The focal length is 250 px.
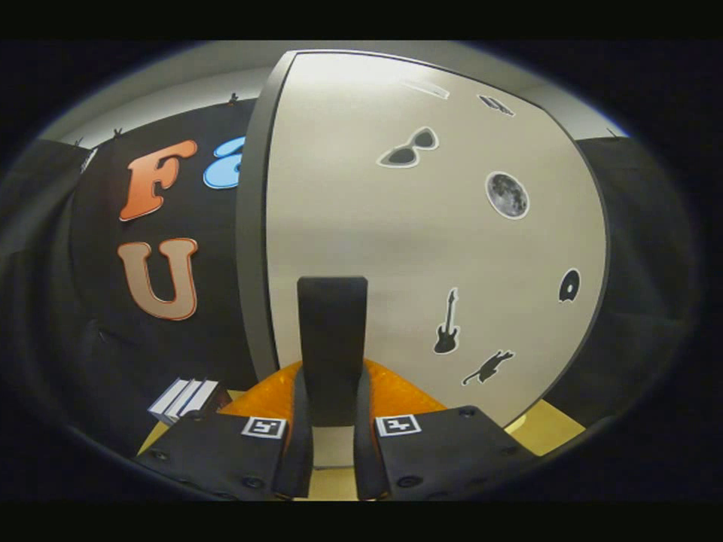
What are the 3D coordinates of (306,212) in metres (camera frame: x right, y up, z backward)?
(-0.034, 0.042, -0.148)

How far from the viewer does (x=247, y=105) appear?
58.3cm

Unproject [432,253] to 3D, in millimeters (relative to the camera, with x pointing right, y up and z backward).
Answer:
(46, 13, -155)

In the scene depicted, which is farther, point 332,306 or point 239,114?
point 239,114

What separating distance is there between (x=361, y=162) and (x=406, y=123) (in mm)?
49

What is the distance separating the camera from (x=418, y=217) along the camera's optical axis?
0.15 metres

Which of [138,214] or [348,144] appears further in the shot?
[138,214]

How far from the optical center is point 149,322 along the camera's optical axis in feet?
1.72

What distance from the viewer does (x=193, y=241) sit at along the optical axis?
0.54 m

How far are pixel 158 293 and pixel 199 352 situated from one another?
23.7 centimetres

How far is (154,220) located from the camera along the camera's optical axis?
50.4 centimetres

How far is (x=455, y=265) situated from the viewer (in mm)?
158

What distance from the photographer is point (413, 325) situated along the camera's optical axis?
161 mm

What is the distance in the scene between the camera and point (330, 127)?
139 millimetres

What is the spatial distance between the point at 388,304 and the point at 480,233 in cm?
8.5

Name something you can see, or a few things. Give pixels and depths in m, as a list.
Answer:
- cabinet door (432, 225): 0.152 m

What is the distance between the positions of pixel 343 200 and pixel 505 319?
6.37 inches
